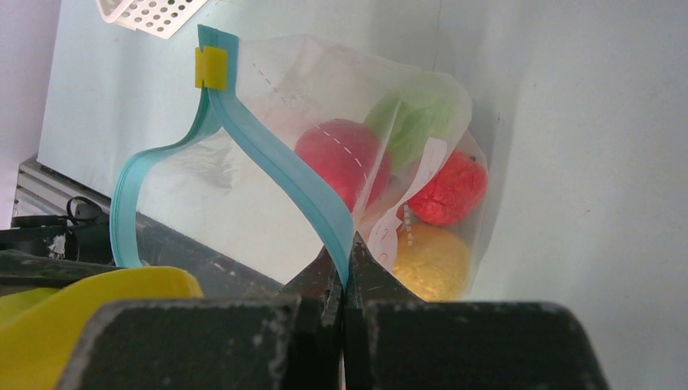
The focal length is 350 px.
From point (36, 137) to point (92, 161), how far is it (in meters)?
0.212

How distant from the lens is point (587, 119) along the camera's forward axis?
27.9 centimetres

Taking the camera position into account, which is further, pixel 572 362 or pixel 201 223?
pixel 201 223

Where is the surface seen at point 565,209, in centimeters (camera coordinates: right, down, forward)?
(18.1, 1.0, 28.6)

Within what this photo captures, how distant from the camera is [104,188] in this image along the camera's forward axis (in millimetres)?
549

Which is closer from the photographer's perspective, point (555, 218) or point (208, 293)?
point (555, 218)

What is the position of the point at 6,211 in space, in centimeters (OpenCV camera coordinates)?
(-65.1, 2.9, 66.1)

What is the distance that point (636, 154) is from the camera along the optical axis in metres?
0.266

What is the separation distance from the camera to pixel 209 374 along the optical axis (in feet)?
0.100

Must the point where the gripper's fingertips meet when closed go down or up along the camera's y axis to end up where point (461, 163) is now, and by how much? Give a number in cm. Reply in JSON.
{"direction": "up", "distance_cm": 4.4}

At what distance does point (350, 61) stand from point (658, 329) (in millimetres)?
350

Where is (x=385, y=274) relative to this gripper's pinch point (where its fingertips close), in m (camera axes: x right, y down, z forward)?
(0.011, 0.004, -0.055)

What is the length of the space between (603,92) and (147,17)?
0.490m

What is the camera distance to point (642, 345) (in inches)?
10.46

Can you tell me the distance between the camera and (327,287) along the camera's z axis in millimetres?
85

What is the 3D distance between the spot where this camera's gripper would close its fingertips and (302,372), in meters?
0.113

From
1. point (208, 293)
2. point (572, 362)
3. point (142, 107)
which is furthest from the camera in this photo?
point (142, 107)

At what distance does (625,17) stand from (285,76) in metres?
0.309

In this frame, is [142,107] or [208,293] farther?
[142,107]

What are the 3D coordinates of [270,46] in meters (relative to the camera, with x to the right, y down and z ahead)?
(-0.089, -0.174, 0.405)

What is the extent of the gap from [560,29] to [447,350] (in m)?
0.341

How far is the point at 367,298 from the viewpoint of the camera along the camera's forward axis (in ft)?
0.254

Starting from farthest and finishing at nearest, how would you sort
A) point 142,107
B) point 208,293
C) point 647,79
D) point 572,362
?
point 142,107 → point 208,293 → point 647,79 → point 572,362

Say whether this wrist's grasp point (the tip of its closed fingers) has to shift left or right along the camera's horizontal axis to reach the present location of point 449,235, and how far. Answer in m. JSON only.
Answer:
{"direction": "right", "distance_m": 0.087}

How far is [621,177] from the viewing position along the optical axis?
0.270 meters

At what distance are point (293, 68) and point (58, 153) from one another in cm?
50.0

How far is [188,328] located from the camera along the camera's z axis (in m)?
0.033
